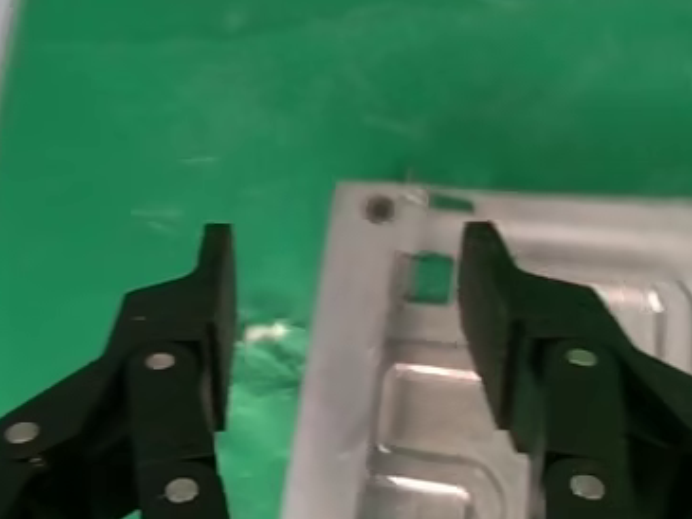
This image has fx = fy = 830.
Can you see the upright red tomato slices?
Nope.

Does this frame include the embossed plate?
Yep.

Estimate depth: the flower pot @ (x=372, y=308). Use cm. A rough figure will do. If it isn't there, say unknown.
unknown

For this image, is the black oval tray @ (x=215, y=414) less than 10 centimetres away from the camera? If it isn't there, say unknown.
unknown

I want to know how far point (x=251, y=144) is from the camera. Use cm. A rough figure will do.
25

